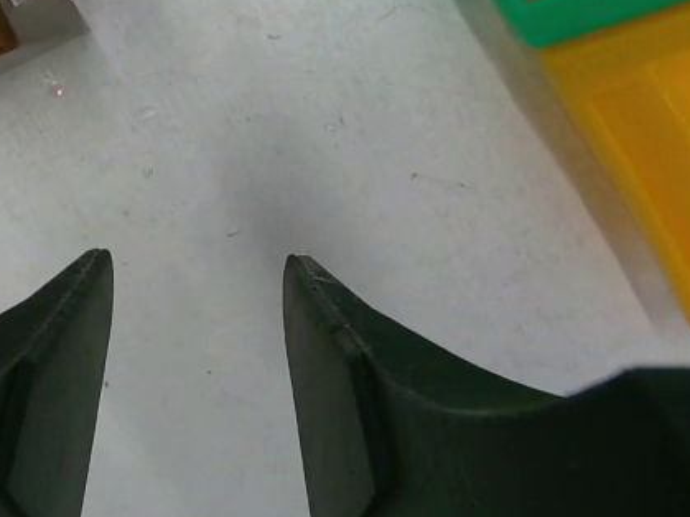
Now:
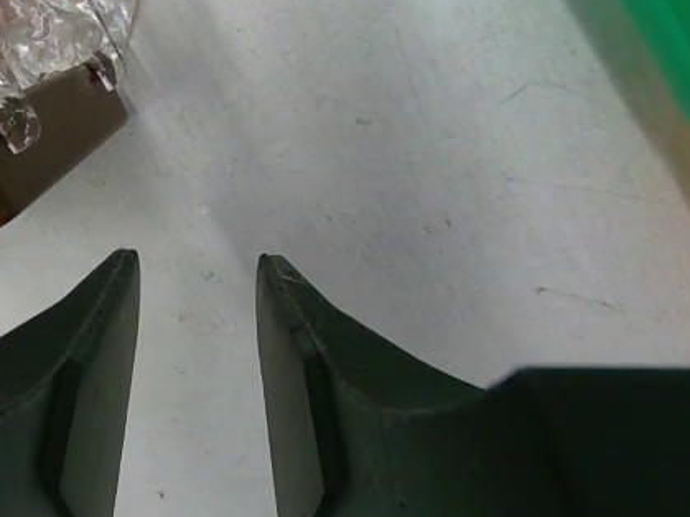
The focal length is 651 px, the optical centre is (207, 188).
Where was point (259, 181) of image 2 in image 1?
[191, 89]
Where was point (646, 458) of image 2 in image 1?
on the gripper
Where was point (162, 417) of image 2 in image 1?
hidden
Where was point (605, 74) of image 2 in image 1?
out of view
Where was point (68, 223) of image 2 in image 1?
[27, 129]
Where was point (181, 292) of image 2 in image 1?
[126, 189]
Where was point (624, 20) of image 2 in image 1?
out of view
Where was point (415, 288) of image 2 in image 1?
[318, 178]
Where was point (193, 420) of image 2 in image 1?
[135, 309]
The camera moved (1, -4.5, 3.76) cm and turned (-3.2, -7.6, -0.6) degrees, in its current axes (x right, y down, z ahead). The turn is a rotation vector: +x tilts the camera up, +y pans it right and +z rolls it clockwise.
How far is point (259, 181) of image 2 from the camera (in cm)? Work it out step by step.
Match in image 1: (191, 89)
Lens distortion: small
With the camera's turn undone = (191, 89) rotated by (3.2, 7.6, 0.6) degrees = (279, 51)
Parallax in y = 51 - 181 = -130 px
Pixels from centre = 51 - 188 = -137 px
Depth = (focal length * move down - pixels from centre * move ahead) / parallax = (651 * (-4.5) - (-137) * 3.76) / (-130) = (-2929.5 - (-515.12)) / (-130) = -2414.38 / (-130) = 18.6 cm
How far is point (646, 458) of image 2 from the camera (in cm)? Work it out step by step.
Match in image 1: it moves with the camera, so can't triangulate
Estimated depth ≈ 3.1 cm
